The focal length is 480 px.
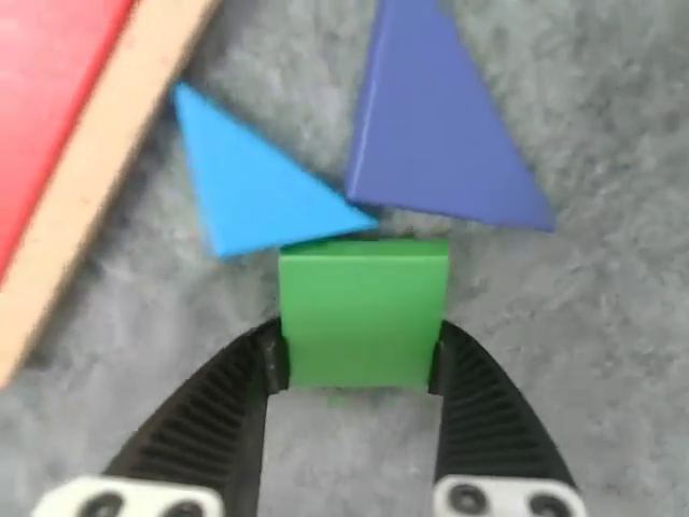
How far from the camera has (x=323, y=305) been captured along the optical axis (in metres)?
0.11

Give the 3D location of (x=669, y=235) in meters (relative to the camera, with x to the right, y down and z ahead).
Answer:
(0.081, -0.006, 0.125)

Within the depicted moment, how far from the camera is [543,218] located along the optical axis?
0.370ft

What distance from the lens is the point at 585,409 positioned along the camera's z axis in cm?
14.3

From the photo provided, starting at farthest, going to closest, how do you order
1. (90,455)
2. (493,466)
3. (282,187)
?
1. (90,455)
2. (282,187)
3. (493,466)

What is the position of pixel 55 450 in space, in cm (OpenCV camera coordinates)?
(-7.8, 5.0, 12.7)

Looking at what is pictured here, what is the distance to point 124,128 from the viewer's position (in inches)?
3.72

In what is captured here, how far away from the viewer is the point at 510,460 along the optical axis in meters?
0.08

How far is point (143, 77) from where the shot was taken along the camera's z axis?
0.09 metres

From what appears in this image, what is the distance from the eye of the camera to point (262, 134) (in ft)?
0.35

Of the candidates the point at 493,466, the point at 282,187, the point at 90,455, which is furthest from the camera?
the point at 90,455

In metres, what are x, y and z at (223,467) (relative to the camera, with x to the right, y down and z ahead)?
(-0.022, 0.035, 0.081)

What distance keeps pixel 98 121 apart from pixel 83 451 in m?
0.09

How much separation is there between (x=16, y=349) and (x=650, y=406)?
16.9cm

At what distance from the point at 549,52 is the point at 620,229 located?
0.158 ft

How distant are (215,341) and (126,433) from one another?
0.118ft

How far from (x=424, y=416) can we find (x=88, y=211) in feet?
0.33

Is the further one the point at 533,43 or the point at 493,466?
the point at 533,43

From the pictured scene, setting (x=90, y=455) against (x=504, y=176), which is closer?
(x=504, y=176)

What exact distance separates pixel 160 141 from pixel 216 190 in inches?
0.69

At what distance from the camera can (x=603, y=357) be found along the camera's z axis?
5.37 inches

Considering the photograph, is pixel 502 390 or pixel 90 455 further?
pixel 90 455

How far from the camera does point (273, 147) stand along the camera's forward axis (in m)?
0.11
